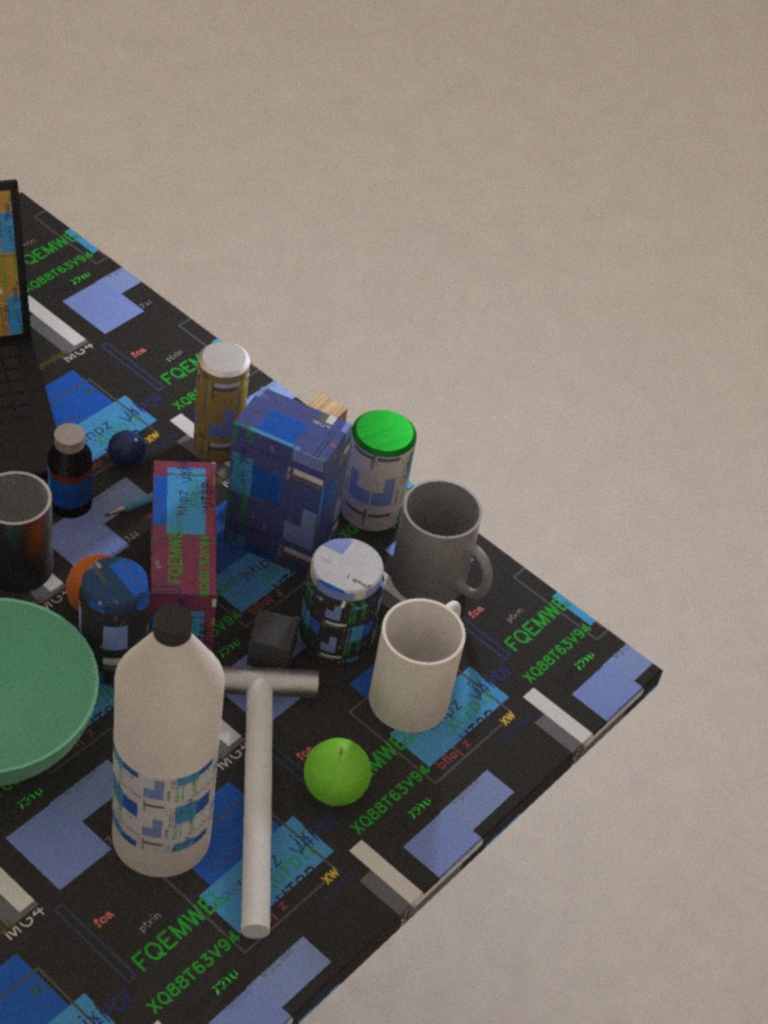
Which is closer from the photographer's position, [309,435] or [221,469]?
[309,435]

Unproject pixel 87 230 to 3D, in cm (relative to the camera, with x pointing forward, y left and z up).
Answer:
(327.6, 53.8, 51.1)

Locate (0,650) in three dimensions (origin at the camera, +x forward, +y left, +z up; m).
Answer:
(1.701, 0.361, -0.130)

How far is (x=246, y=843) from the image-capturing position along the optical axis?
1601 millimetres

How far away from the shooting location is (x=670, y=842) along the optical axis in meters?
2.549

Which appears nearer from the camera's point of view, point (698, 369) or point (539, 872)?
point (539, 872)

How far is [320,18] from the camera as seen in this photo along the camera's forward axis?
3822 millimetres

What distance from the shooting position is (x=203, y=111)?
3556 millimetres

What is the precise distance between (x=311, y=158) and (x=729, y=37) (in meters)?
1.074

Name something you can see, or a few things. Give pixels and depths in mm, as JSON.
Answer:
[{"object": "bottle", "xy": [166, 747], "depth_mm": 1442}, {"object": "block", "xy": [272, 640], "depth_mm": 1730}]

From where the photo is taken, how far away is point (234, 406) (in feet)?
6.132

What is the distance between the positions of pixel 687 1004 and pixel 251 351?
1.338 metres

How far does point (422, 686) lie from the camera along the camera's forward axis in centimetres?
167.2

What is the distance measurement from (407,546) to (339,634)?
0.121 m

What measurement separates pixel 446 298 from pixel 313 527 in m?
1.552

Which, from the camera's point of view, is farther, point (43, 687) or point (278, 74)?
point (278, 74)

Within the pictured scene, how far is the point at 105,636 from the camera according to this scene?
166.1cm

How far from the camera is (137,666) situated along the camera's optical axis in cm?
141.6
